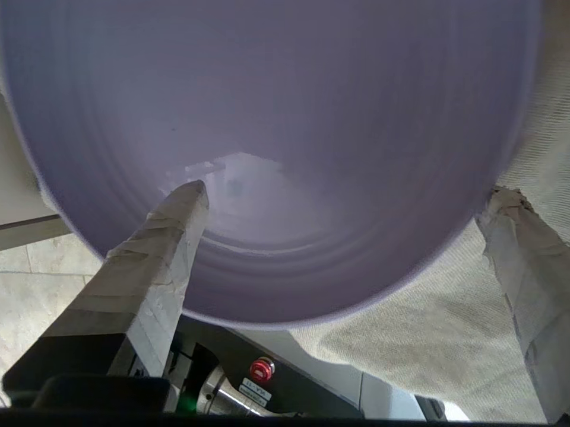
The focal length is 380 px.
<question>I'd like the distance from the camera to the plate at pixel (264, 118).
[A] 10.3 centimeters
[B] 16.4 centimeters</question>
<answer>B</answer>
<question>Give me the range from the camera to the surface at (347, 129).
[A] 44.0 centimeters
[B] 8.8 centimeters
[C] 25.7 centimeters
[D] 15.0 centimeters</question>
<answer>D</answer>
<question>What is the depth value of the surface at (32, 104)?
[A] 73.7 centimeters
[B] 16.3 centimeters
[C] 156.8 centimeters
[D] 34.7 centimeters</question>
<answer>B</answer>
